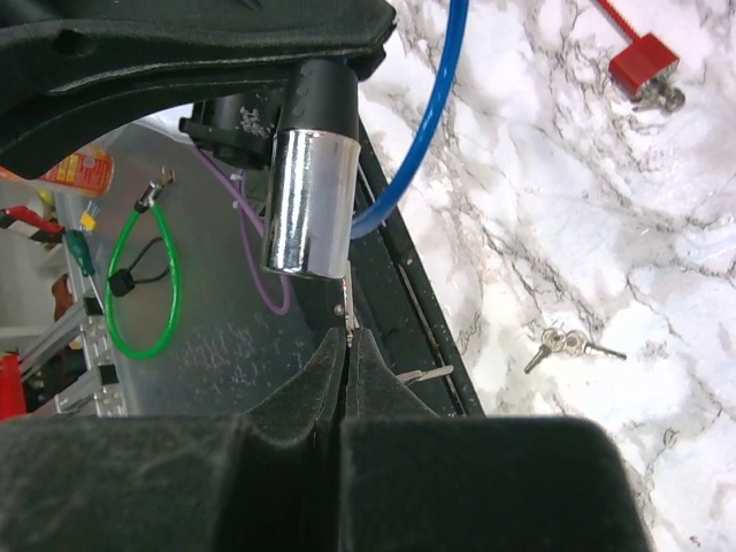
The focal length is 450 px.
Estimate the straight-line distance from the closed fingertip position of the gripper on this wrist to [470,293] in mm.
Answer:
268

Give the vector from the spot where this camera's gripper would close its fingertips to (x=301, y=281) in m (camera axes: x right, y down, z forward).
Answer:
(-0.070, -0.017, 0.352)

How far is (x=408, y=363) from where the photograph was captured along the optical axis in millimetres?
431

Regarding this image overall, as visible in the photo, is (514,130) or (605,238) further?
(514,130)

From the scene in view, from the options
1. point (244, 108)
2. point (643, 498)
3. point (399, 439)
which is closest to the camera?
point (399, 439)

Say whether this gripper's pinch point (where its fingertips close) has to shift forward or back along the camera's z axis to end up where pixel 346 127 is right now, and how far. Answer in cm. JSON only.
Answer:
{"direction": "back", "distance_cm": 2.6}

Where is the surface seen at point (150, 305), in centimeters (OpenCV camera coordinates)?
(-32.1, 3.9, 65.2)

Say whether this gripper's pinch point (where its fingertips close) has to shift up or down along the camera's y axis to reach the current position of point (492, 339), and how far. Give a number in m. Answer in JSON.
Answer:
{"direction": "down", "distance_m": 0.033}

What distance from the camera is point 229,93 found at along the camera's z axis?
0.14 metres

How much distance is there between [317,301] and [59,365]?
0.60m

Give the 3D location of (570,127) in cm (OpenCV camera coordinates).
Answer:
(16.1, -12.2, 36.1)

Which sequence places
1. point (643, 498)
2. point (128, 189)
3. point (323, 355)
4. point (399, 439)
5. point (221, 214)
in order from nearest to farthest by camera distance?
point (399, 439) < point (323, 355) < point (643, 498) < point (221, 214) < point (128, 189)

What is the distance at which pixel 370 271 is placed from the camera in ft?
1.50

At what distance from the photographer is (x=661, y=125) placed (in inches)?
12.91

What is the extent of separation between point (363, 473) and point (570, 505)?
1.4 cm

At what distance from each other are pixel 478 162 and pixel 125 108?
12.54 inches

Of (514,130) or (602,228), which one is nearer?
(602,228)

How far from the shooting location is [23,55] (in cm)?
10.6

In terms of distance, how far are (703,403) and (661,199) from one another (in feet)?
0.48

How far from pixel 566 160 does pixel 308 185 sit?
30.8cm

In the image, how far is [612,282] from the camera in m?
0.34

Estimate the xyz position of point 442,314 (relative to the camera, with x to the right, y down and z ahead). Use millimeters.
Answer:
(66, 33, 419)

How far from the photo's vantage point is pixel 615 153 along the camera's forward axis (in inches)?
13.51

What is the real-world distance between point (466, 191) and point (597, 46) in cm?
15.0

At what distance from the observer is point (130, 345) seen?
67.5 cm

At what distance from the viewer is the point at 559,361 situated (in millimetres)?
359

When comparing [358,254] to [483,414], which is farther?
[358,254]
